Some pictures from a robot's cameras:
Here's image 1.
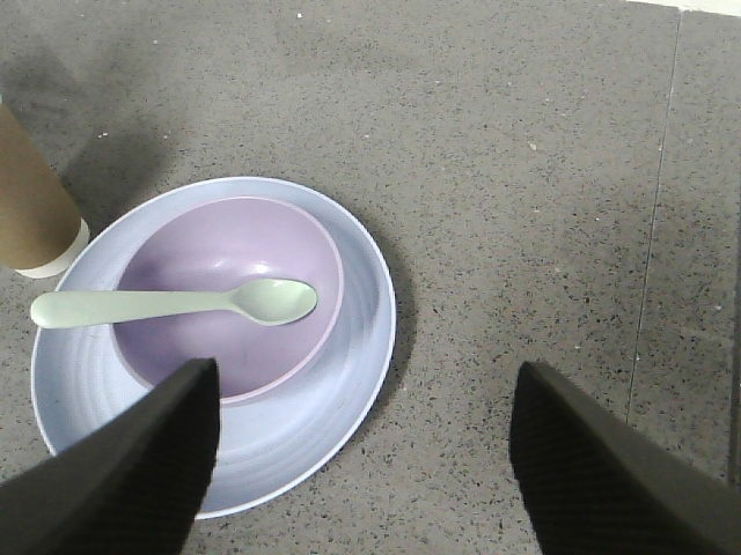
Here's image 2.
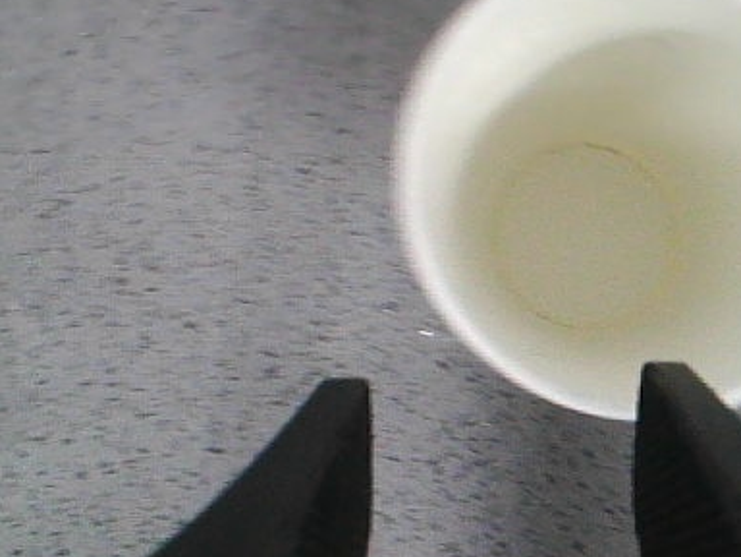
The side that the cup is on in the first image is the left.
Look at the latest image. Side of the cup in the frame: right.
